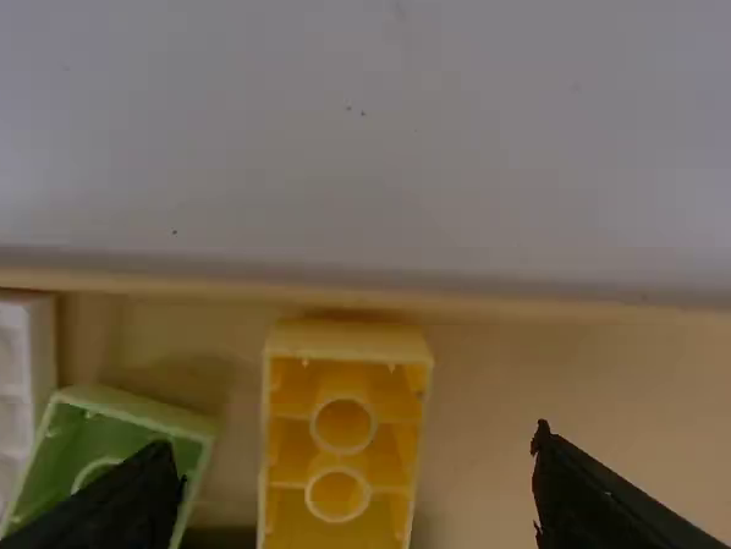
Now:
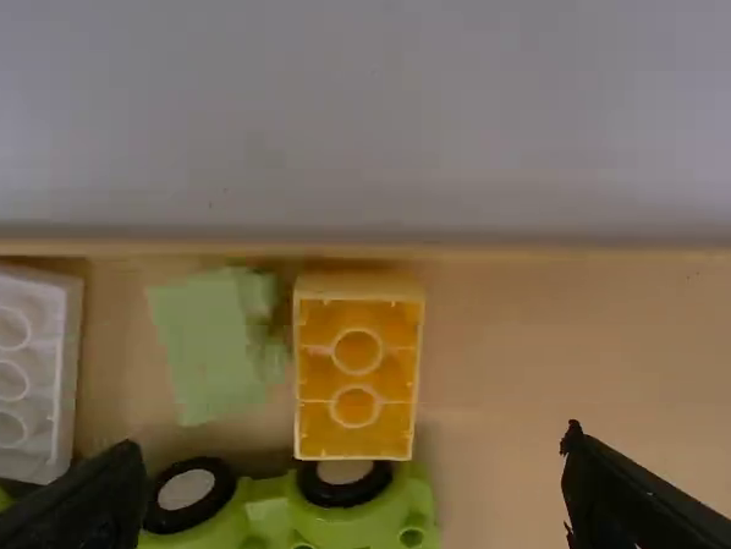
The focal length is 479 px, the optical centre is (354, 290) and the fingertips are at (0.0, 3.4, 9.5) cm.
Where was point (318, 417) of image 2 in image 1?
[289, 507]
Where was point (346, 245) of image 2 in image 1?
[335, 289]
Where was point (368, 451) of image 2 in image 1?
out of view
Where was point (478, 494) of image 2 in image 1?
out of view
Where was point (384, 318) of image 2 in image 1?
[380, 383]
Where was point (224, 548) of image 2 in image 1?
out of view
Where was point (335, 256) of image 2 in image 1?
[320, 303]
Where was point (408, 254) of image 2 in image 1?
[413, 305]
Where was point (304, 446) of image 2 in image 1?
[269, 544]
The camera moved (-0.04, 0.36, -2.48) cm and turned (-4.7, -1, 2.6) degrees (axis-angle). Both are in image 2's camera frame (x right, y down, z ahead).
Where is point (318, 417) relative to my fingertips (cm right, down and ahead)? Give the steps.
Same point in image 1: (289, 507)
Lens distortion: small
Corrected for the turn = (289, 507) rotated by (4.7, 1, -2.6) degrees = (308, 463)
Shift in y = 463 − 417 = 46 px
Pixels from centre = 463 − 290 = 173 px
Depth = (focal length × move down − pixels from centre × move ahead) ÷ shift = (479 × 0.36 − 173 × (-2.48)) ÷ 46 = (172.44 − (-429.04)) ÷ 46 = 601.48 ÷ 46 = 13.1 cm
Right of the camera = (x − centre x) × depth ÷ focal length = (318 − 354) × 13.1 ÷ 479 = -1.0 cm
Down from the camera = (y − centre y) × depth ÷ focal length = (417 − 290) × 13.1 ÷ 479 = 3.5 cm
Offset = (right, down, depth) − fingertips = (-1.0, 3.5, 13.1) − (0.0, 3.4, 9.5) = (-1.0, 0.1, 3.6) cm
Would closing now pinch that exact spot? no
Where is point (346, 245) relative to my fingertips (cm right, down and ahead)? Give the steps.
Same point in image 1: (335, 289)
Lens distortion: small
Corrected for the turn = (335, 289) rotated by (4.7, 1, -2.6) degrees = (342, 250)
Shift in y = 250 − 245 = 5 px, too small to triangulate
Depth by eye ≈ 13.2 cm
Right of the camera = (x − centre x) × depth ÷ focal length = (346 − 354) × 13.2 ÷ 479 = -0.2 cm
Down from the camera = (y − centre y) × depth ÷ focal length = (245 − 290) × 13.2 ÷ 479 = -1.2 cm
Offset = (right, down, depth) − fingertips = (-0.2, -1.2, 13.2) − (0.0, 3.4, 9.5) = (-0.2, -4.6, 3.7) cm
Would closing now pinch that exact spot? no
